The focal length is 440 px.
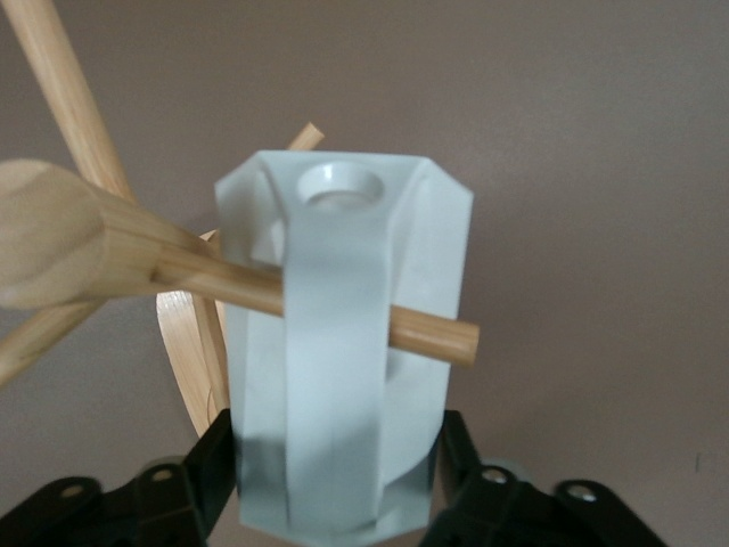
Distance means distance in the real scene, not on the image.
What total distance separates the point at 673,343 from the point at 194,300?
0.46 metres

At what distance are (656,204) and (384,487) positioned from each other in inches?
17.68

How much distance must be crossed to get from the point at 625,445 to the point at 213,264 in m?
0.47

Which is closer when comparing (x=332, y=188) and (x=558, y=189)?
(x=332, y=188)

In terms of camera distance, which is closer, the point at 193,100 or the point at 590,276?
the point at 193,100

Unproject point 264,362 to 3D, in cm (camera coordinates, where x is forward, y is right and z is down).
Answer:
(11.2, -2.6, 2.1)

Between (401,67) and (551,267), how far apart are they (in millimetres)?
229

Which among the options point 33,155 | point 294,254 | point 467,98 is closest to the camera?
point 294,254

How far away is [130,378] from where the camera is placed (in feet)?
1.14

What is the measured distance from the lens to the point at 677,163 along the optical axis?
44.5cm

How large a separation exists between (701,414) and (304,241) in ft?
1.72

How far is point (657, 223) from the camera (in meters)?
0.44

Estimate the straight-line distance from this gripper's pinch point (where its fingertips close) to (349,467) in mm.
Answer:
55

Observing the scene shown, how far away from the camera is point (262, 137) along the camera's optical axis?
1.199 feet

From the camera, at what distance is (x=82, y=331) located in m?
0.34

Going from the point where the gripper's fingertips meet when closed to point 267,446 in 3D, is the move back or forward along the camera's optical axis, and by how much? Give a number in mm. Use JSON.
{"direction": "back", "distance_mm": 45}

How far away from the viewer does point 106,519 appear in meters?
0.10

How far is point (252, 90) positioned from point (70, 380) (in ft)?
0.89

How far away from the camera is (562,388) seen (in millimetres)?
419

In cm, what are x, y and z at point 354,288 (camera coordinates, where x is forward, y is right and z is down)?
(9.6, -0.3, 0.2)

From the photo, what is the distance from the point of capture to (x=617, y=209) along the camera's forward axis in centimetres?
43.1

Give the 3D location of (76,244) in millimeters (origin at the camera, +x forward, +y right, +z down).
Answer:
(73, -49, -6)

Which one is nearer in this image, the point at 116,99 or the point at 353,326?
the point at 353,326

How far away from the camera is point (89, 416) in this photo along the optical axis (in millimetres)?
340

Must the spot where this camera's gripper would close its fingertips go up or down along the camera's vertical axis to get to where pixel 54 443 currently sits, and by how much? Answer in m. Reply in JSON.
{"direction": "down", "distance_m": 0.064}

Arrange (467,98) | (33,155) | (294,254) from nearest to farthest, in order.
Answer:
(294,254) → (33,155) → (467,98)

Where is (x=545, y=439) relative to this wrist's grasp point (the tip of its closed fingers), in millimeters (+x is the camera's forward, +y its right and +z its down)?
(252, 178, 90)
